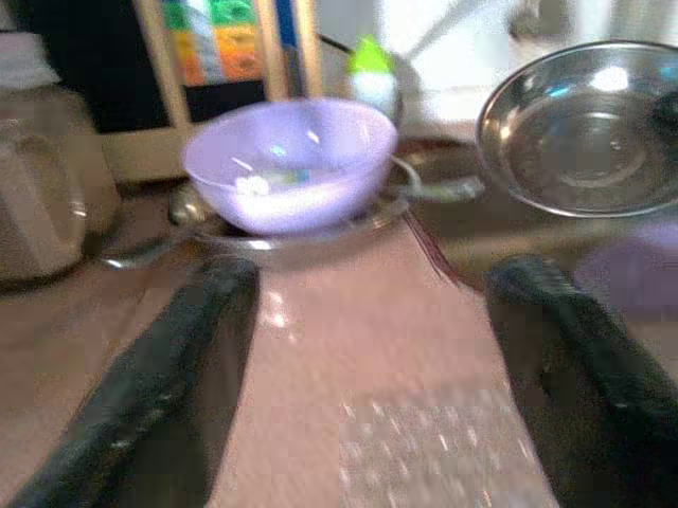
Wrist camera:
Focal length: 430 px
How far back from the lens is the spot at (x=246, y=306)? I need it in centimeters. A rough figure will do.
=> 9 centimeters
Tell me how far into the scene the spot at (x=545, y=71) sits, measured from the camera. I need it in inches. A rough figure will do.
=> 13 inches
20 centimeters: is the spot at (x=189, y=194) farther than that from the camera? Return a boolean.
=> True
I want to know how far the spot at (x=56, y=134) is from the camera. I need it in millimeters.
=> 271 millimeters
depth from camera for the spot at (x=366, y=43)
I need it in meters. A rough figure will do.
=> 0.42 meters
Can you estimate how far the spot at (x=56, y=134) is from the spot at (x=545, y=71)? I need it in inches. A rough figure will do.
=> 14 inches
